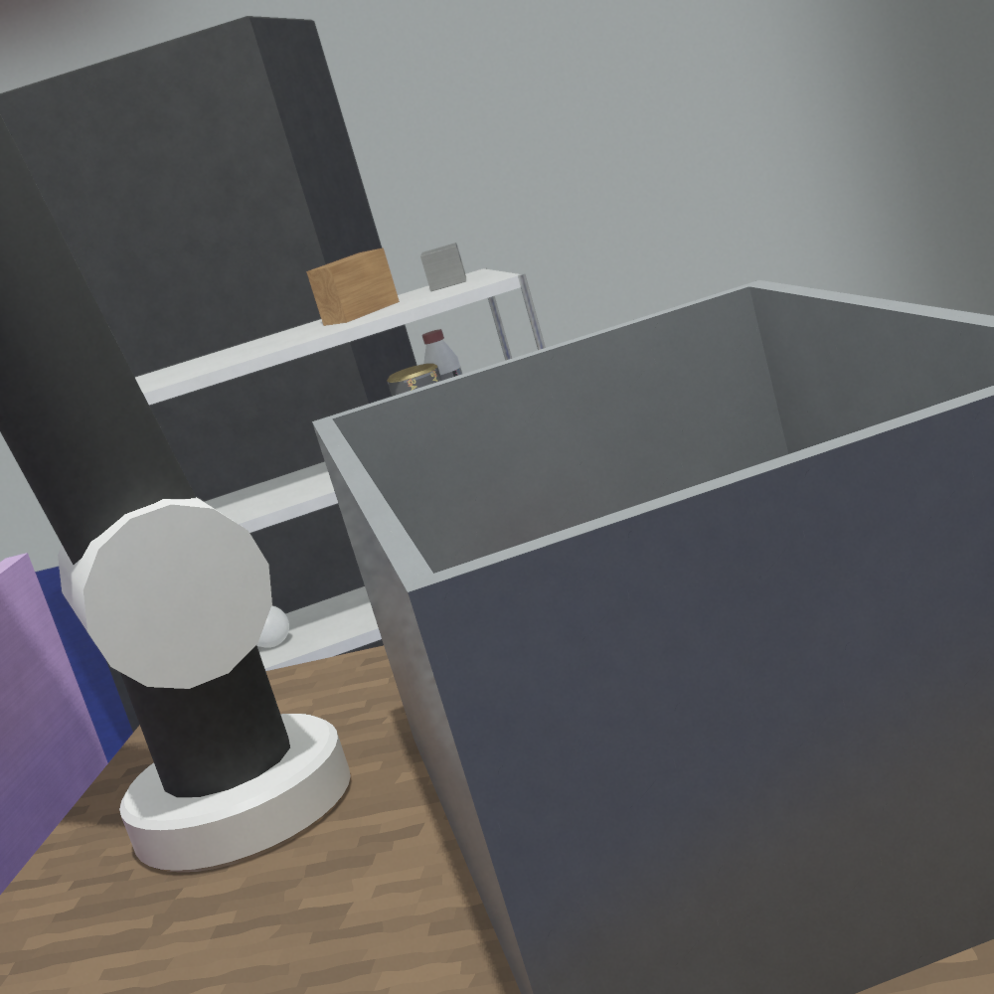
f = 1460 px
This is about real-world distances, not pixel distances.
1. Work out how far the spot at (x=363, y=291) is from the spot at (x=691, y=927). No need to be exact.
Approximately 5 feet.
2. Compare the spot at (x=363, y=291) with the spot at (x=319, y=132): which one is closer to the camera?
The spot at (x=363, y=291).
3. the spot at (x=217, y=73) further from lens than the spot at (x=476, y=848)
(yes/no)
Yes.
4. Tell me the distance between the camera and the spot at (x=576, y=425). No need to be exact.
Approximately 3 feet.
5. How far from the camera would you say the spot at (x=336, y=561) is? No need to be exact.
Approximately 10 feet.
